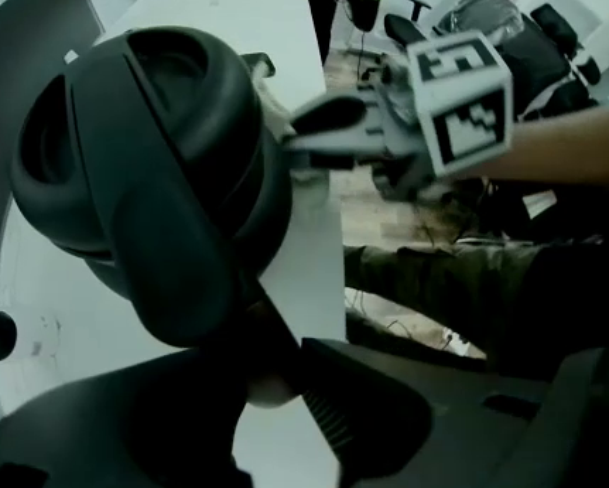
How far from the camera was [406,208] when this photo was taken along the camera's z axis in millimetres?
1257

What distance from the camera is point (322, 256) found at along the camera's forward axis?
276mm

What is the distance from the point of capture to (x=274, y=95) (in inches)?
12.54

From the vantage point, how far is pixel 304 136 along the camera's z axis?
6.61 inches

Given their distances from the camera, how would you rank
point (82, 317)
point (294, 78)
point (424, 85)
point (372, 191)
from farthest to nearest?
point (372, 191), point (294, 78), point (82, 317), point (424, 85)

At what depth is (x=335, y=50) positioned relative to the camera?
1.48 m

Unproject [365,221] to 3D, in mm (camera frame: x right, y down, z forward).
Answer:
(337, -123, 1175)

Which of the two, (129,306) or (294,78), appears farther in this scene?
(294,78)

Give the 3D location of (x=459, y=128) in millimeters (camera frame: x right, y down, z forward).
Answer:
(100, -71, 112)

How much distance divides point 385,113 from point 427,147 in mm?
46

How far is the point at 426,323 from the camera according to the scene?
121.3 centimetres

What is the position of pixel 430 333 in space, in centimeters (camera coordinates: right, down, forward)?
(79.0, 55.0, 121.5)

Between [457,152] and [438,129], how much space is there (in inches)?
0.97

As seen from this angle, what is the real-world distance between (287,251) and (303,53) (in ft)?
1.39

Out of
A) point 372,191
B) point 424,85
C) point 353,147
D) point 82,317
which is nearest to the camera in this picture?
point 424,85

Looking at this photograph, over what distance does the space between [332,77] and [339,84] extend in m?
0.09

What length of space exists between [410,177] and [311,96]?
27.0 centimetres

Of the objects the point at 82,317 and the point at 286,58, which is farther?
the point at 286,58

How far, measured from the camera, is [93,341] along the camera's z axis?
0.19 meters

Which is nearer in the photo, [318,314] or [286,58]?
[318,314]

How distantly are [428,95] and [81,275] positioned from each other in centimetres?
41.3

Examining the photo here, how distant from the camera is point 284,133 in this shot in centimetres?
17.4

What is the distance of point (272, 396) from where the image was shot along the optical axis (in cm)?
9.2
